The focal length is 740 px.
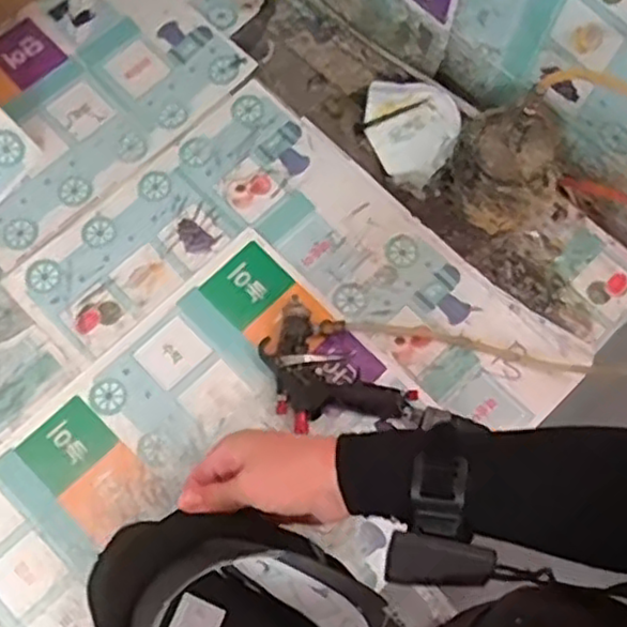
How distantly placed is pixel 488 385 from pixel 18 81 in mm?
684

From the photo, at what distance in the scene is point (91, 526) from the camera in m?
0.755

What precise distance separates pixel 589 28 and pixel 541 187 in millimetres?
153

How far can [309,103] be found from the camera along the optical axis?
938mm

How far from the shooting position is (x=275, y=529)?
55.5cm

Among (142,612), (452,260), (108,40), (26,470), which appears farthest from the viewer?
(108,40)

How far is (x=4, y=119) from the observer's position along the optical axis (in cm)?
87.6

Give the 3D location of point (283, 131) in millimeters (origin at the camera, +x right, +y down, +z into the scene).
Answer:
(-36, -219, 912)

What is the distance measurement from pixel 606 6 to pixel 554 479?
45.0 centimetres

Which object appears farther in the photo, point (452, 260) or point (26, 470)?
point (452, 260)

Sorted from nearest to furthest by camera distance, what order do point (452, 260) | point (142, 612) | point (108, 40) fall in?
point (142, 612) → point (452, 260) → point (108, 40)

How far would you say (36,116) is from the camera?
0.931 meters

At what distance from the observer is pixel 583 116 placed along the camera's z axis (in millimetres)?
798

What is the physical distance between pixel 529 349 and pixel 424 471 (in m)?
0.381

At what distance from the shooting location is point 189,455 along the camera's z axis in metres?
0.779

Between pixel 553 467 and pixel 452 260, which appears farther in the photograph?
pixel 452 260

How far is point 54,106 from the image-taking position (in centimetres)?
93.6

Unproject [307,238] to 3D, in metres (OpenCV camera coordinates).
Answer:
(-0.006, -0.087, 0.870)

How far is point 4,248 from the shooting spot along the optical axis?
87.3cm

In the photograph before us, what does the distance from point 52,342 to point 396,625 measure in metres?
0.497

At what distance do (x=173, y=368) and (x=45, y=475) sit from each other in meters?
0.172

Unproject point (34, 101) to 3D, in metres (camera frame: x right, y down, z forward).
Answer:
(-0.340, -0.258, 0.940)

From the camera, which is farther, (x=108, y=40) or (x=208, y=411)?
(x=108, y=40)
